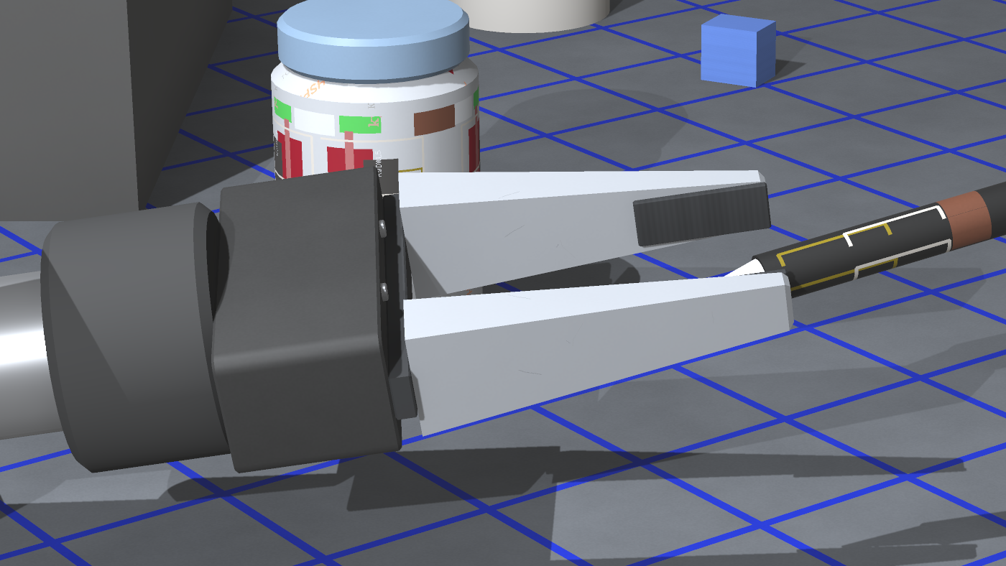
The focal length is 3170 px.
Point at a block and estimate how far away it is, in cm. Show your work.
Position in the image: (738, 50)
Opposite edges: (701, 49), (774, 51)
Span in the image = sqrt((774 - 701)**2 + (51 - 49)**2) = 73 px
Actual span ~ 3.1 cm
Depth = focal length * actual span / span in the image = 3170 * 3.1 / 73 = 134.6 cm
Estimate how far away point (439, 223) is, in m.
0.91
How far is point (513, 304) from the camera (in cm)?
85.7
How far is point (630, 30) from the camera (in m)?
1.43
